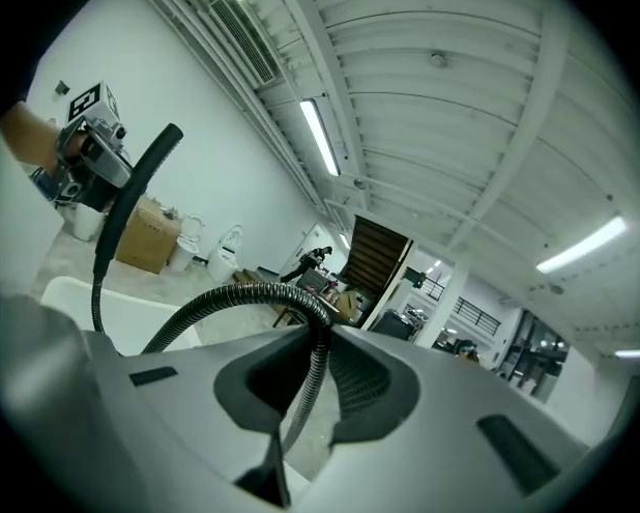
the spot at pixel (360, 141) depth	1.68 m
farther from lens, the spot at pixel (238, 118) or the spot at pixel (323, 130)	the spot at pixel (238, 118)
camera proximity the spot at pixel (440, 175) vs the spot at pixel (364, 258)	the spot at pixel (440, 175)
estimated depth of the spot at pixel (325, 383)	1.73 m
est. distance the spot at pixel (440, 175) to the spot at pixel (360, 141)	1.06 m
sensor-to-spot at pixel (402, 208) distance	2.41 m
Euclidean distance the spot at pixel (325, 383) to the spot at pixel (402, 208)	2.90 m
true distance the spot at pixel (323, 130) to the spot at pixel (364, 258)	3.10 m
